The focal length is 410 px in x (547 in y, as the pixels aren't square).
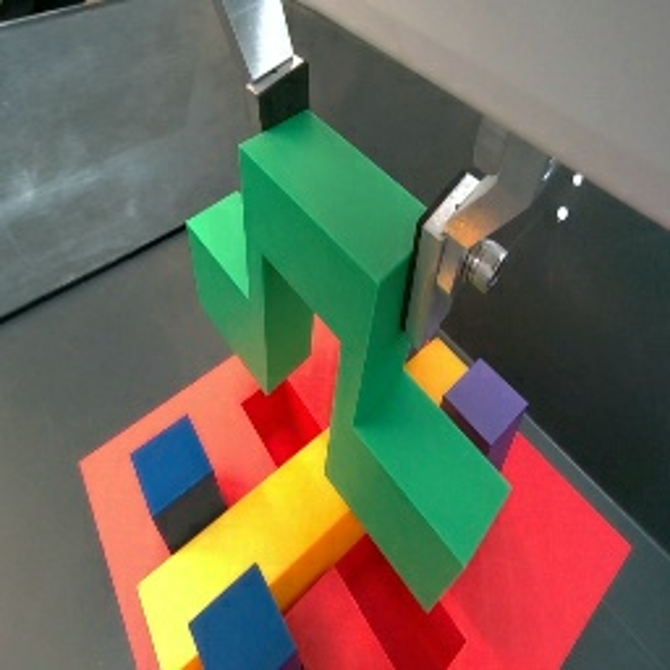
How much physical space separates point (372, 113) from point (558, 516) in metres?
0.308

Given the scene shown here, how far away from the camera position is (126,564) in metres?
0.217

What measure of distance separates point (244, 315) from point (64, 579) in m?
0.200

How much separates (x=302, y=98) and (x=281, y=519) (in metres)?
0.143

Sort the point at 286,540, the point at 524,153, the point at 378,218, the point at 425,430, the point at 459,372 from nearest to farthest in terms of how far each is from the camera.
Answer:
1. the point at 524,153
2. the point at 378,218
3. the point at 425,430
4. the point at 286,540
5. the point at 459,372

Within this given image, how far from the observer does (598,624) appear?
0.810 feet

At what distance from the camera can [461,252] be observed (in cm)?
10.3

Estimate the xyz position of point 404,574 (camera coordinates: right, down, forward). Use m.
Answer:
(0.031, 0.074, 0.167)

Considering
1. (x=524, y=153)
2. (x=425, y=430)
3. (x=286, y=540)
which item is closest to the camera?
(x=524, y=153)

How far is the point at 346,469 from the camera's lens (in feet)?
0.564

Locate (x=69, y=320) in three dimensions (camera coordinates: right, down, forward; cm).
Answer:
(-25.3, -1.0, 39.6)

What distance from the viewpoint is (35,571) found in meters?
0.269

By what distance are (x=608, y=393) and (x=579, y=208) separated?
98 millimetres

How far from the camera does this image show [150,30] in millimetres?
471

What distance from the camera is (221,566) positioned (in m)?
0.188

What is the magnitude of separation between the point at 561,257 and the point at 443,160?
0.114 metres

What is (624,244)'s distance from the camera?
0.255 m

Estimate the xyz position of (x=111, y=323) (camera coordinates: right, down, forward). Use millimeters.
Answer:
(-209, -8, 393)

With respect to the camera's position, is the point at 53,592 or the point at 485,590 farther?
the point at 53,592

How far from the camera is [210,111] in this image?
0.492 m

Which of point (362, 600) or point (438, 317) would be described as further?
point (362, 600)

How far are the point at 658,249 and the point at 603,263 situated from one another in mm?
30
